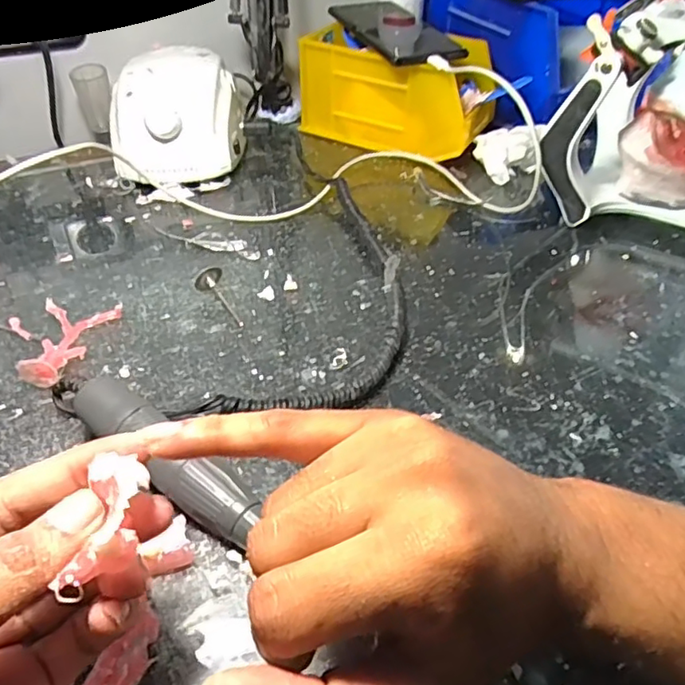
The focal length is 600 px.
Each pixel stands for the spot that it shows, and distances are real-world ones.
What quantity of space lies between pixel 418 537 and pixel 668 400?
0.264 meters

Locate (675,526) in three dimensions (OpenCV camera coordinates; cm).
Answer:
(11.7, 6.4, 21.0)

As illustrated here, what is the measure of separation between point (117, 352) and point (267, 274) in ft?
0.387

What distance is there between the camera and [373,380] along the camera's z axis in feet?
1.124

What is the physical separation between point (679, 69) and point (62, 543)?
0.473 m

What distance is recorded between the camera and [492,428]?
1.084ft

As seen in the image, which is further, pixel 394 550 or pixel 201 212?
pixel 201 212

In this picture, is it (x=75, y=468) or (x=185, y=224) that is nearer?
(x=75, y=468)

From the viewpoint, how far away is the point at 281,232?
471 mm

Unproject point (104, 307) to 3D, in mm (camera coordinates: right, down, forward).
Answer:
(-158, -24, 399)

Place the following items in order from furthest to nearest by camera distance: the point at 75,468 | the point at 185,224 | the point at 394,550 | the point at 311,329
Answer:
the point at 185,224 → the point at 311,329 → the point at 75,468 → the point at 394,550

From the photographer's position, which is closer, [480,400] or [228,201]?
[480,400]

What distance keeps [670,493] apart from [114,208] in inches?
17.22

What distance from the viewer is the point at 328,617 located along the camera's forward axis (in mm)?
150

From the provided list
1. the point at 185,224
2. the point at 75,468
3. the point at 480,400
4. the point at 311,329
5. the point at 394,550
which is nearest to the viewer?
the point at 394,550

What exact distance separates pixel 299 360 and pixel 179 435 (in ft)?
0.580

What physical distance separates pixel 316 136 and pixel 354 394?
0.359 m

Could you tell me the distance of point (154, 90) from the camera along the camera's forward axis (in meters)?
0.497

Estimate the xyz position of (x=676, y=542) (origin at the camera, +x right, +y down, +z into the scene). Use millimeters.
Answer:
(114, 68, 205)

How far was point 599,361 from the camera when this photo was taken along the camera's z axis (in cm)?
37.5

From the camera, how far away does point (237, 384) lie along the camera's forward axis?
0.348m

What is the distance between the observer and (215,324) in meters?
0.386

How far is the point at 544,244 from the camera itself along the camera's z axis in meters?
0.475
